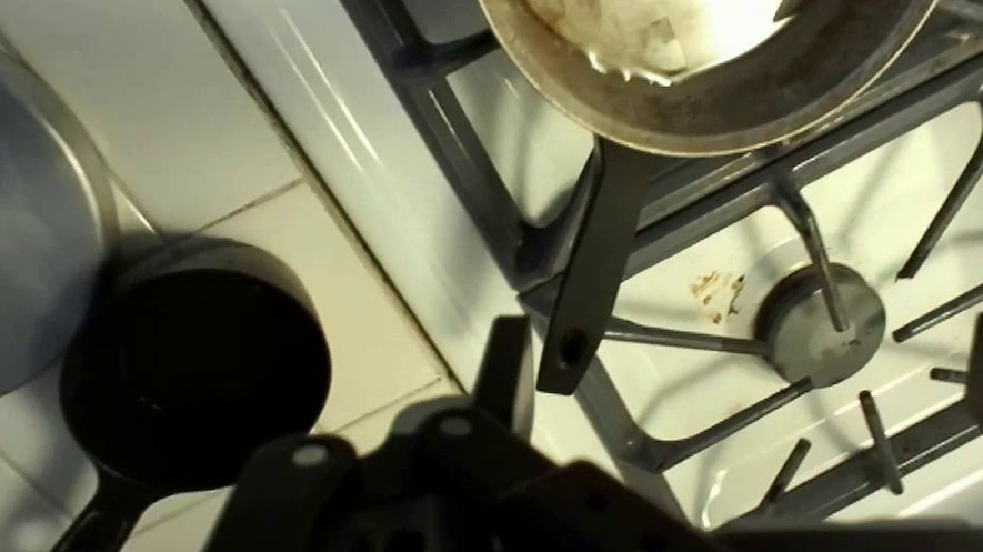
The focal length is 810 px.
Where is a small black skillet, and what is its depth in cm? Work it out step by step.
Location: (199, 361)
Opposite edges: (84, 327), (206, 489)
Apparent span = sqrt((206 - 84)^2 + (489 - 327)^2) = 203 px
Actual span ≈ 7.7 cm
Distance = focal length * actual span / apparent span = 810 * 7.7 / 203 = 30.7 cm
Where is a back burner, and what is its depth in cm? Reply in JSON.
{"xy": [820, 327], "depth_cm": 42.1}
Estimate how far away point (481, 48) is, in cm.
30.3
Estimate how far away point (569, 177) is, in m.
0.375
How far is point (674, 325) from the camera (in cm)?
42.7
